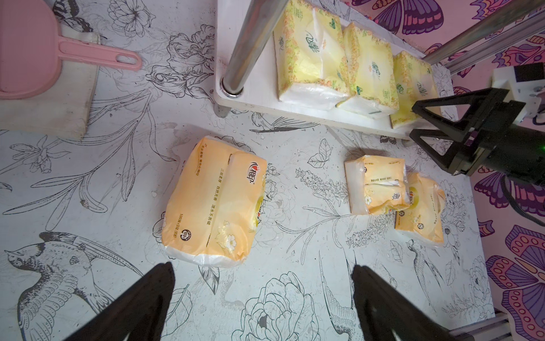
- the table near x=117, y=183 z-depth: 226 mm.
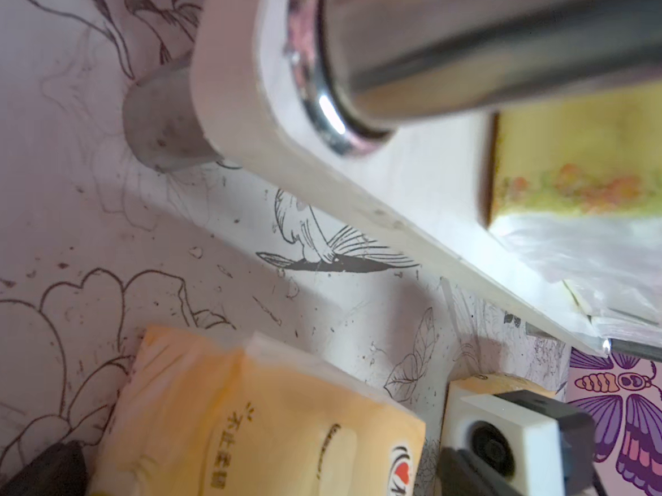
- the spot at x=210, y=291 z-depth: 118 mm.
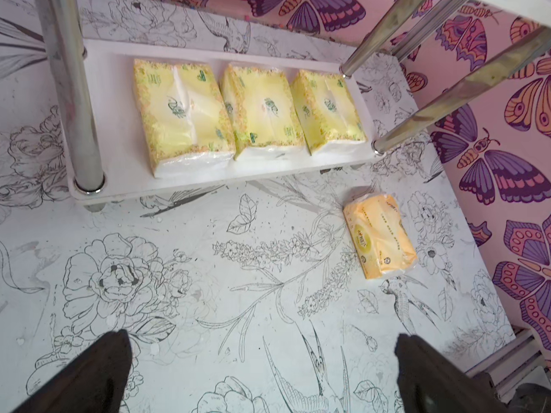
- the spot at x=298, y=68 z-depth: 489 mm.
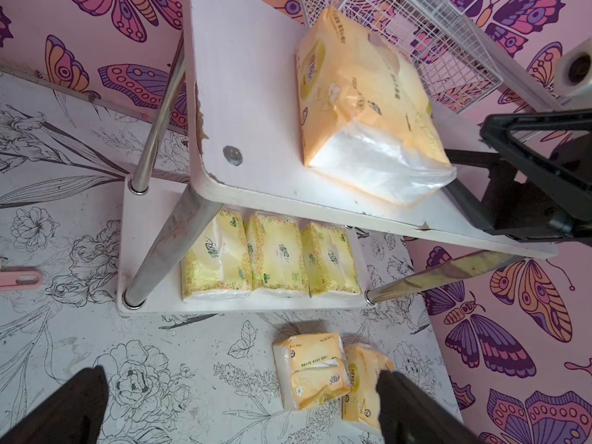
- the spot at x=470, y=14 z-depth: 534 mm.
